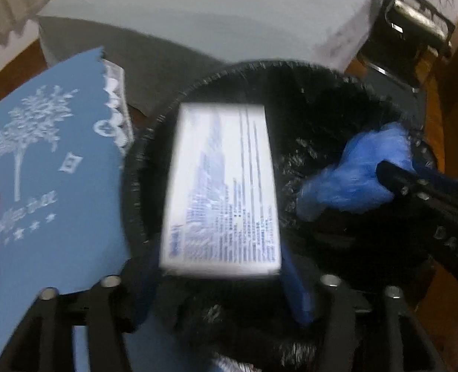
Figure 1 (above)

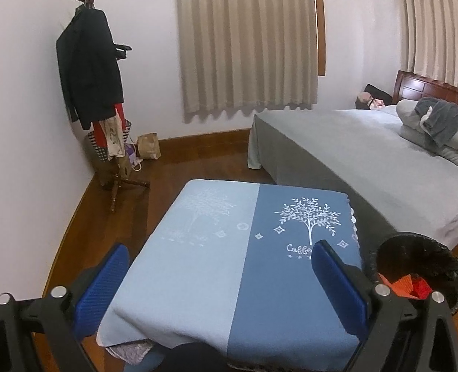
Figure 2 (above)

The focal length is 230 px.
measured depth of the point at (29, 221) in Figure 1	18.4 cm
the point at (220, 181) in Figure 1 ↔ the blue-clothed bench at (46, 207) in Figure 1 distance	21.7 cm
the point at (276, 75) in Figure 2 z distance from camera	222.7 cm
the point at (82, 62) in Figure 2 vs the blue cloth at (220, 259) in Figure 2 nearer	the blue cloth at (220, 259) in Figure 2
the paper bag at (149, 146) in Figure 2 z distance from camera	225.5 cm
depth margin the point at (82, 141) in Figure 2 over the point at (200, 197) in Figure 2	75.6 cm
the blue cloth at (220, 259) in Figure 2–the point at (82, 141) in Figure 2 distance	161.9 cm
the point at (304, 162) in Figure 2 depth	133.2 cm
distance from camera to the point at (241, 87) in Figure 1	27.3 cm
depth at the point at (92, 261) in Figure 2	114.2 cm
